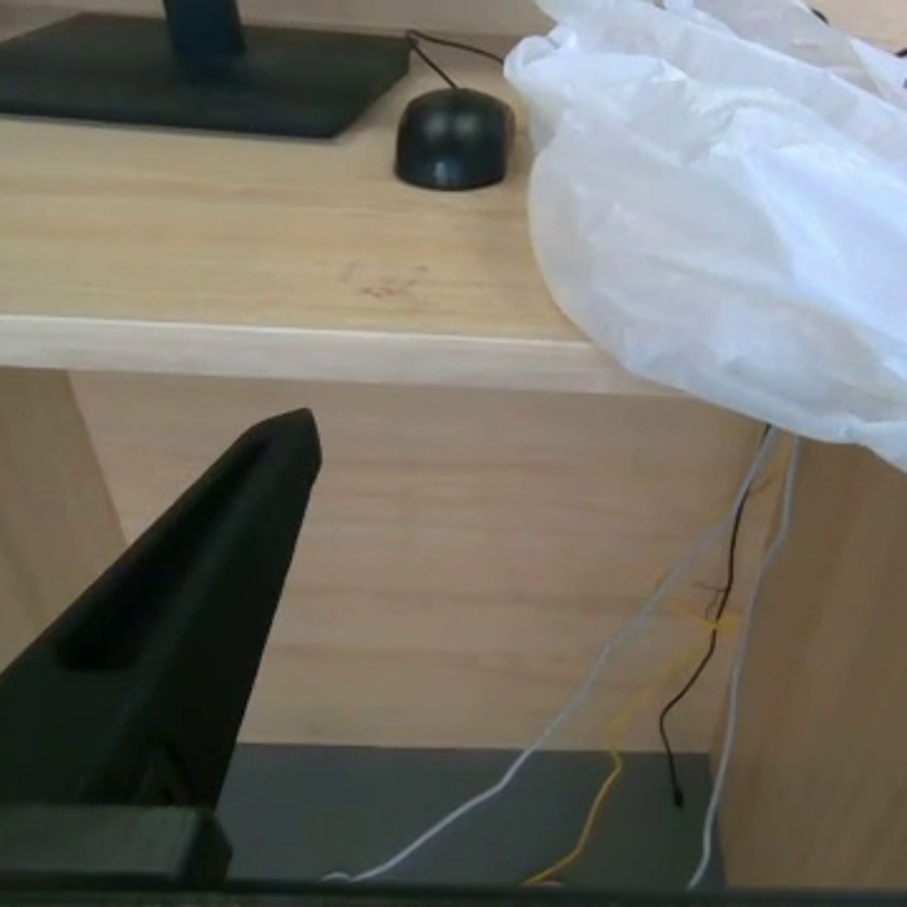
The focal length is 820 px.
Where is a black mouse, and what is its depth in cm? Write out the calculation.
Pixel: (452, 149)
Opposite edges: (399, 139), (512, 139)
Size in the image = 512 - 399 = 113 px
True size ≈ 5.0 cm
Distance from the camera = focal length · true size / size in the image = 820 · 5.0 / 113 = 36.3 cm
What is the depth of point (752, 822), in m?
0.924
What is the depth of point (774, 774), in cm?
85.1
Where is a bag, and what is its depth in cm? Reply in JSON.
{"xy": [855, 248], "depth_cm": 20.3}
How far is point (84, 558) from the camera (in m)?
0.828
